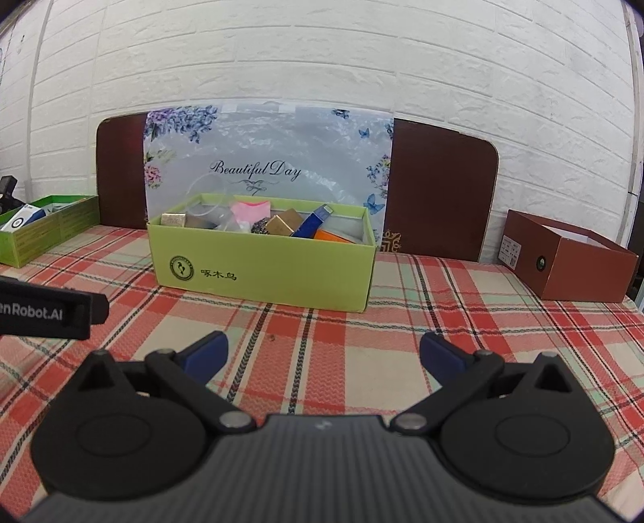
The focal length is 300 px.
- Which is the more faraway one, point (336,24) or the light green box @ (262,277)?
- Point (336,24) is farther.
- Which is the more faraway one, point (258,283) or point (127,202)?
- Point (127,202) is farther.
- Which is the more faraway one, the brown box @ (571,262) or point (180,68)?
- Point (180,68) is farther.
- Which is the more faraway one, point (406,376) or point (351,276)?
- Point (351,276) is farther.
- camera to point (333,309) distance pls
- Depth: 35.2 cm.
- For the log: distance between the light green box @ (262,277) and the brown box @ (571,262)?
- ~47.5 cm
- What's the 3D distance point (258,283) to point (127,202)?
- About 43.9 cm.
